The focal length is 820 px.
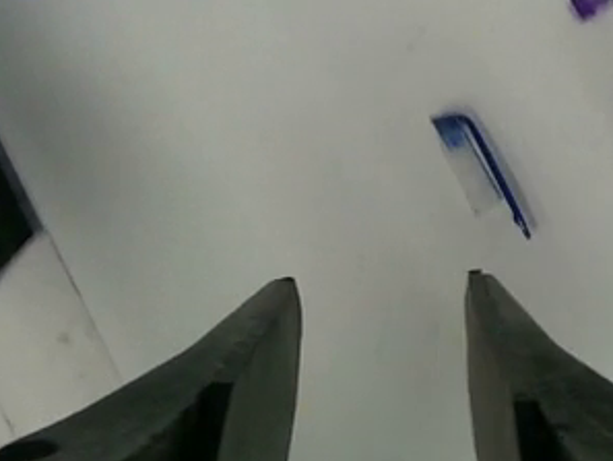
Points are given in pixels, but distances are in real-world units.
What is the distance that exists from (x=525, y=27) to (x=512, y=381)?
0.183m

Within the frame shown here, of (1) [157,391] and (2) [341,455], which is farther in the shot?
(2) [341,455]

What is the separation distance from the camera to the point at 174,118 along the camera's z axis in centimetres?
34.6

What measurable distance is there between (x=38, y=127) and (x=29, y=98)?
15mm

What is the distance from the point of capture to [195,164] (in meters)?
0.339

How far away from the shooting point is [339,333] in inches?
11.68

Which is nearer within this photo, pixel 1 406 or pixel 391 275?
pixel 391 275

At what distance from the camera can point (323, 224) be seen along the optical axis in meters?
0.300

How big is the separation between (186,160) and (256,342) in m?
0.240

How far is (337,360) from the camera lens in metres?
0.298

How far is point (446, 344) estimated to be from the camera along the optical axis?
0.270m

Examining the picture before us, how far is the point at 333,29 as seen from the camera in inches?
11.63

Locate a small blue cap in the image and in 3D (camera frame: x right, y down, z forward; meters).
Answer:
(484, 170), at (0.058, -0.019, 0.259)

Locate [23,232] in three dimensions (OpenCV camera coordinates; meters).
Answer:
(-0.131, 0.000, 0.402)

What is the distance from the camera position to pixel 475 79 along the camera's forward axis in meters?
0.261

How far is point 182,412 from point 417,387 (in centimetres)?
19.9

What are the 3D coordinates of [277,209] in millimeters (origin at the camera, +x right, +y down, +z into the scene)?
(-10, -8, 313)

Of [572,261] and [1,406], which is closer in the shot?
[572,261]
